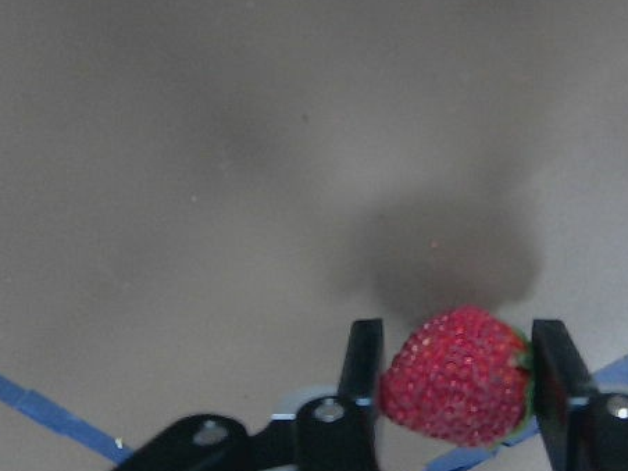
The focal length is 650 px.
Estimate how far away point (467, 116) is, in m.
0.13
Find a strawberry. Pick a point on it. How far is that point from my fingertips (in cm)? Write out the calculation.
Where the fingertips would meet: at (457, 358), depth ≈ 15.9 cm
Strawberry: at (457, 382), depth ≈ 13.7 cm
Ahead = object depth - fingertip depth = 13.7 - 15.9 = -2.2 cm
Right of the fingertips ≈ -0.2 cm
Down from the fingertips ≈ 0.0 cm
Total distance = √(ahead² + right² + down²) = √((-2.2)² + (-0.2)² + 0.0²) = 2.2 cm
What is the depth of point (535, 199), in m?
0.14
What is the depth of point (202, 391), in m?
0.18
